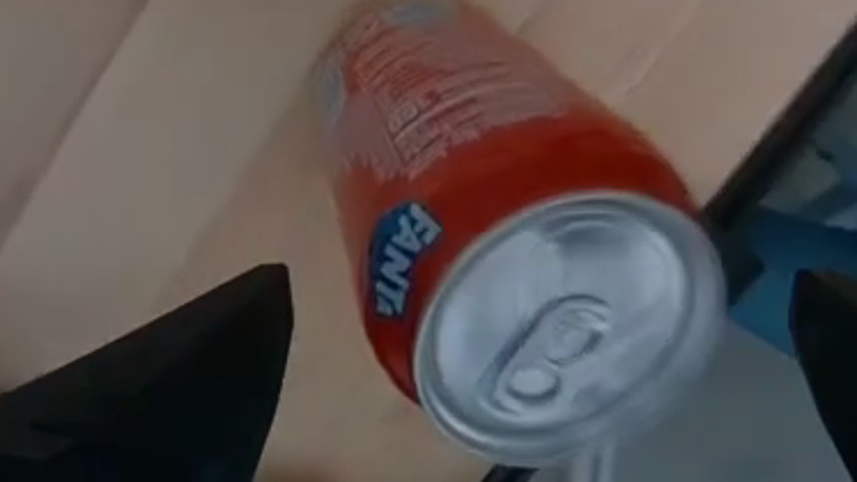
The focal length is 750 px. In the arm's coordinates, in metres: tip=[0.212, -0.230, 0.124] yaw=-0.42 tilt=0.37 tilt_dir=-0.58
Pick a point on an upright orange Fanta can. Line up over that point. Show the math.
Upright orange Fanta can: at (508, 271)
Where the gripper would land: (524, 264)
Gap right in the image ≈ -0.002 m
Gap up in the image ≈ -0.001 m
Image right, in the arm's axes = (cos(yaw), sin(yaw)) = (cos(-0.42), sin(-0.42)) = (0.913, -0.408)
Image up, in the arm's axes = (-sin(yaw), cos(yaw)) = (0.408, 0.913)
Move = gap right × image right + gap up × image up = -0.002 × (0.913, -0.408) + (-0.001) × (0.408, 0.913) = (-0.002, 0.000) m
Target = tip + move = (0.212, -0.230) + (-0.002, 0.000) = (0.210, -0.230) m
Length of the move = √((-0.002)² + 0.000²) = 0.002 m
Lined up before the move (within 0.02 m)? 0.002 < 0.02, so yes
